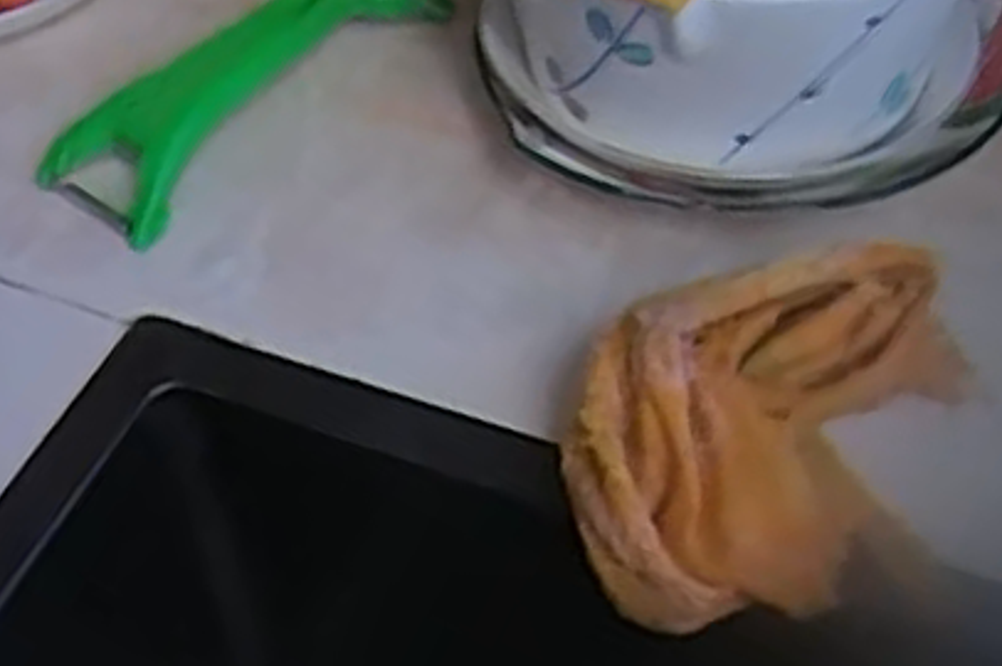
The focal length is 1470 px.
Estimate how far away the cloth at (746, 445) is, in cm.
43.8
